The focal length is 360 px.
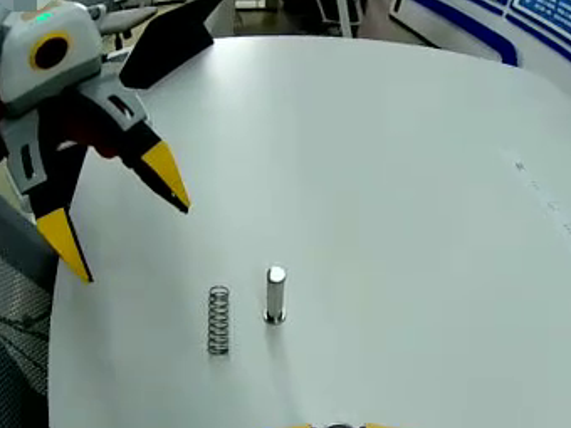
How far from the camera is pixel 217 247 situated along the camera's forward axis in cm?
30.7

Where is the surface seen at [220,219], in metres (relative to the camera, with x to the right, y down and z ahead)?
(-0.061, 0.004, 0.330)

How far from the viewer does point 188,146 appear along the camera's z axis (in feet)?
1.336

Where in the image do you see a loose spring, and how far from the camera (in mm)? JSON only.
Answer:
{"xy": [217, 318], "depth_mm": 252}

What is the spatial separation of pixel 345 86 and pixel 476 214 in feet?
0.995

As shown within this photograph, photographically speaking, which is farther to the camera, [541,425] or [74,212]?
[74,212]

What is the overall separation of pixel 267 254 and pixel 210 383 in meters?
0.122

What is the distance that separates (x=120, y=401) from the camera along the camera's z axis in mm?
208

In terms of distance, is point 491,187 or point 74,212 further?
point 491,187

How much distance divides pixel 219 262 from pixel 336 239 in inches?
4.24

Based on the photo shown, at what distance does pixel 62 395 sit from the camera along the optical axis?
8.04 inches

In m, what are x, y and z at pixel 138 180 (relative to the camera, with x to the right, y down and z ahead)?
(-0.161, -0.040, 0.365)

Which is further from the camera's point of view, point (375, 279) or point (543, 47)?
point (543, 47)

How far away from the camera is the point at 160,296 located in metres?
0.270

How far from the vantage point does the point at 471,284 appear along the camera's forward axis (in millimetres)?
292

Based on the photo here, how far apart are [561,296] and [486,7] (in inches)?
118.28

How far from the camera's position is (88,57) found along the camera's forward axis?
0.195 meters

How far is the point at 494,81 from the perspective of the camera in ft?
2.268
